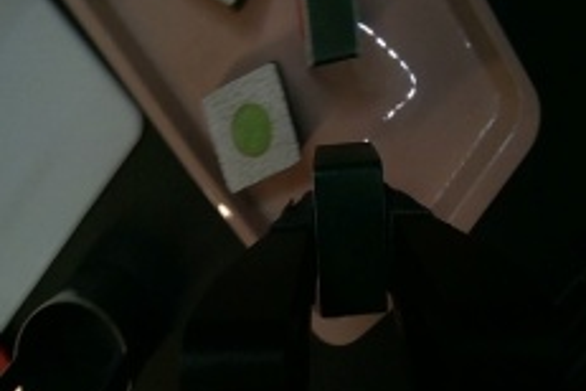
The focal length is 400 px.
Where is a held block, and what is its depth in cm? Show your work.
Pixel: (348, 245)
Opposite edges: (315, 229), (386, 229)
Size in the image = 386 - 315 = 71 px
Real size ≈ 1.7 cm
Distance = focal length × real size / size in the image = 400 × 1.7 / 71 = 9.6 cm
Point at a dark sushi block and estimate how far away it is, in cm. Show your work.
Pixel: (348, 219)
Opposite edges: (315, 229), (386, 229)
Size in the image = 386 - 315 = 71 px
Real size ≈ 1.7 cm
Distance = focal length × real size / size in the image = 400 × 1.7 / 71 = 9.6 cm
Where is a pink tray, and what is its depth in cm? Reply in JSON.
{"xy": [437, 41], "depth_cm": 19.8}
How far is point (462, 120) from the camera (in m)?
0.205
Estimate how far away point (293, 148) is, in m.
0.182
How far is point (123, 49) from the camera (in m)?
0.187
